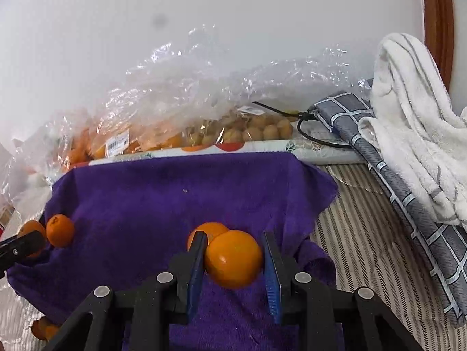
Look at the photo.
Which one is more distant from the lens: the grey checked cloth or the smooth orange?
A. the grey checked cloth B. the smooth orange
A
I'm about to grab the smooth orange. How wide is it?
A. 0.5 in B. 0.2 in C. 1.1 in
C
